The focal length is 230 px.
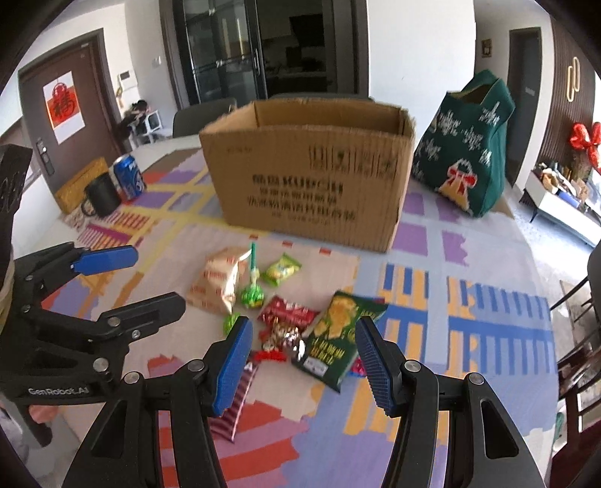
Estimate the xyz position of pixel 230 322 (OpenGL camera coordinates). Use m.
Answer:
(-0.068, -0.059, -0.202)

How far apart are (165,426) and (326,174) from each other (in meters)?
0.296

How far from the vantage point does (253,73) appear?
3.927 ft

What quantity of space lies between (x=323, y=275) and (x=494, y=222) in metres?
0.327

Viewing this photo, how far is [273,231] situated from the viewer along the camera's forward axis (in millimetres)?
308

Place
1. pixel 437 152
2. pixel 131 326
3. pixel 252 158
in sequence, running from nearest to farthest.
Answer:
1. pixel 131 326
2. pixel 252 158
3. pixel 437 152

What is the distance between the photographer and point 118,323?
0.080 meters

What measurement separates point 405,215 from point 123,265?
35.2cm

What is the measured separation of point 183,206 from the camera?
0.385m

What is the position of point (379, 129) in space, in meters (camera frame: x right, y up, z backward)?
(0.106, 0.182, -0.278)

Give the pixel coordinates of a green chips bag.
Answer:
(336, 334)

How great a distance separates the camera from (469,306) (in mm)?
212

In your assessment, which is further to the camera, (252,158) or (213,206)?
(213,206)

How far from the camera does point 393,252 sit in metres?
0.274

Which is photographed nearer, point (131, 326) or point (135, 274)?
point (131, 326)

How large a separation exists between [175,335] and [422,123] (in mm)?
1462

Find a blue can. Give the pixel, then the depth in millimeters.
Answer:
(130, 176), 401 millimeters

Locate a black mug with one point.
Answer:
(101, 195)

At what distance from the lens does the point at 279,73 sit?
2662 millimetres

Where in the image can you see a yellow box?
(79, 184)

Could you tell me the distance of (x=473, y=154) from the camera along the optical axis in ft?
0.818
